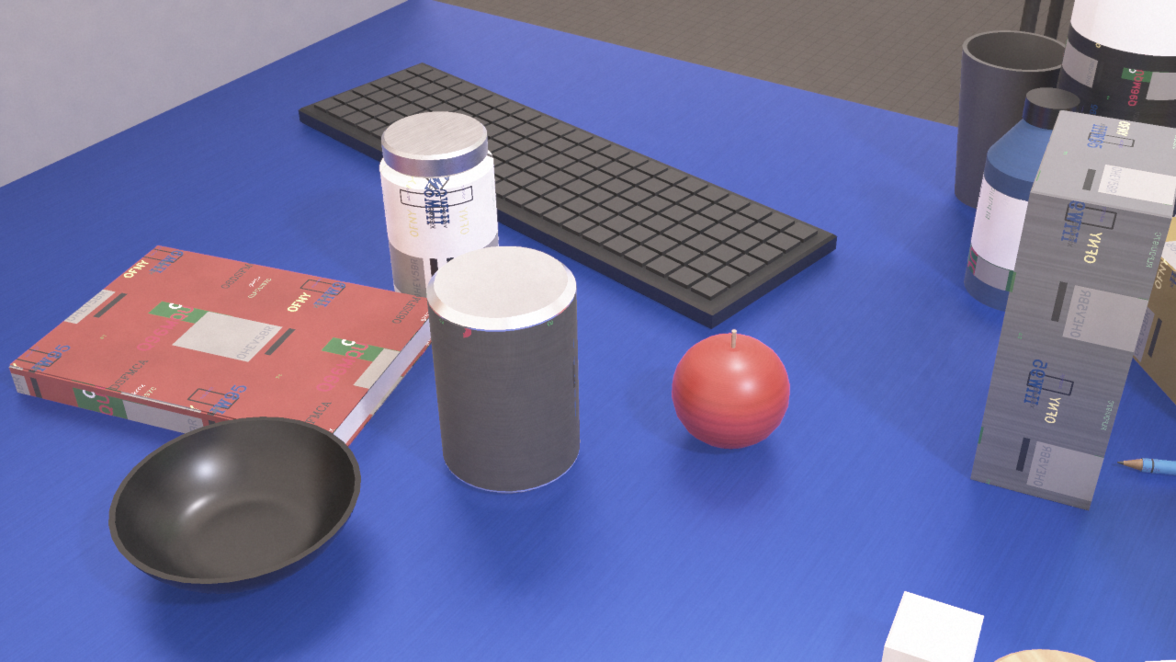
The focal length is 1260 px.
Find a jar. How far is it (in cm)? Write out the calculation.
Location: (435, 194)
Edge pixels: (385, 209), (495, 196)
Span in the image = √((495 − 385)² + (209 − 196)²) = 111 px
Physical span ≈ 6.6 cm
Distance = focal length × physical span / span in the image = 1260 × 6.6 / 111 = 74.9 cm
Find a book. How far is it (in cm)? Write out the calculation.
Location: (229, 347)
Edge pixels: (67, 318), (398, 383)
Span in the image = √((398 − 67)² + (383 − 318)²) = 337 px
Physical span ≈ 21.0 cm
Distance = focal length × physical span / span in the image = 1260 × 21.0 / 337 = 78.5 cm
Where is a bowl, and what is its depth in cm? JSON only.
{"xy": [235, 504], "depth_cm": 64.8}
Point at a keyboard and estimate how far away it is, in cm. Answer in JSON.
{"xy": [597, 197], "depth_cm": 88.4}
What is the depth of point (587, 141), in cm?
96.1
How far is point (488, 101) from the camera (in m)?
1.018
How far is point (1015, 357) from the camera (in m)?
0.611
